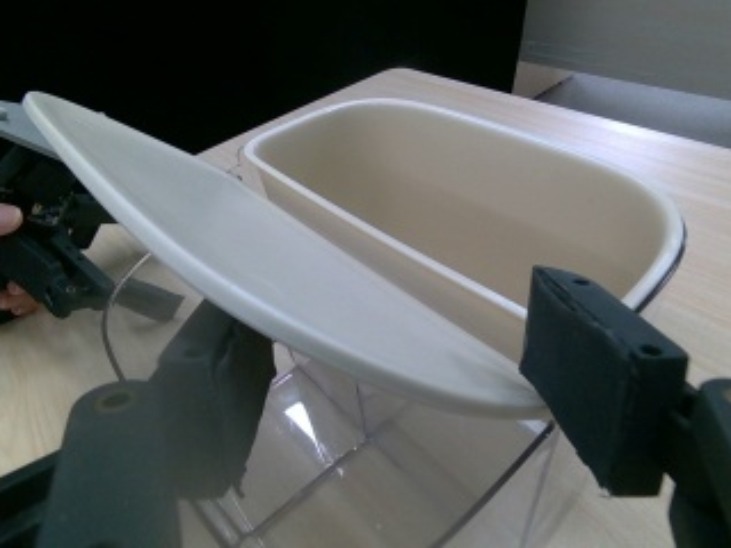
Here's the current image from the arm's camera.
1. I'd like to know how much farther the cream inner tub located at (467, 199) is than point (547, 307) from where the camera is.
12.7 cm
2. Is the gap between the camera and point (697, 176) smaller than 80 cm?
Yes
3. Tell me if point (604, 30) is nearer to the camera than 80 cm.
No
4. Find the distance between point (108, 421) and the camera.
6.1 cm
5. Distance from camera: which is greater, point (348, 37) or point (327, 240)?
Point (348, 37)
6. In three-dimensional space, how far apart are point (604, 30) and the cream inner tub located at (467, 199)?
172.3 cm
